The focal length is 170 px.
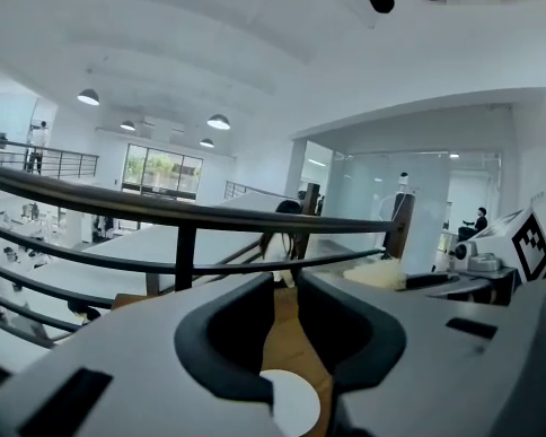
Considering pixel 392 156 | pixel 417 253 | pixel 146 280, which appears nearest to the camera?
pixel 146 280

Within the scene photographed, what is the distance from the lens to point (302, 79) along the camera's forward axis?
291.9 centimetres

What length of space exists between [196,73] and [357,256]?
472.6 centimetres

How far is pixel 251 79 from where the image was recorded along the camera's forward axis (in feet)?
10.550

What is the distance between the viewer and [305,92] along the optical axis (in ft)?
9.471

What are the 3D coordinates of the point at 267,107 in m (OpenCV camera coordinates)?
(-0.182, -3.115, 4.207)

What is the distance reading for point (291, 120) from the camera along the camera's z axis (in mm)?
3320

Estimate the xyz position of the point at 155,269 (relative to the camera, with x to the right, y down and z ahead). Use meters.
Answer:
(-0.383, 0.174, 0.503)

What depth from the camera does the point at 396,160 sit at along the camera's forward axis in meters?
3.022

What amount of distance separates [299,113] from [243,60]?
1.683m

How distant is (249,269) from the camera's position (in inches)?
26.57

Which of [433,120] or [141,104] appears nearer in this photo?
[433,120]

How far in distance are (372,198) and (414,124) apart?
1826 mm

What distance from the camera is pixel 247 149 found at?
5.111m

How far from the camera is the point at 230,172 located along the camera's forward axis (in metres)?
5.392

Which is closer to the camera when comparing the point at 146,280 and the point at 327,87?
the point at 146,280

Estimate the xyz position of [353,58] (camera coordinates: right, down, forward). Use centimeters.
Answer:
(127.3, -252.8, 182.6)

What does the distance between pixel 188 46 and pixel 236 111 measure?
7.796 ft

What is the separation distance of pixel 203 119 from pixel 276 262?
239.07 inches

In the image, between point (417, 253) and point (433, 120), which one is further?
point (417, 253)

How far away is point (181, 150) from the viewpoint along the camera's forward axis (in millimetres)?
5243

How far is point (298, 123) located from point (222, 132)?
324.0 cm

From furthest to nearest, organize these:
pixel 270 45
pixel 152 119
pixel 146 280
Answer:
1. pixel 152 119
2. pixel 270 45
3. pixel 146 280
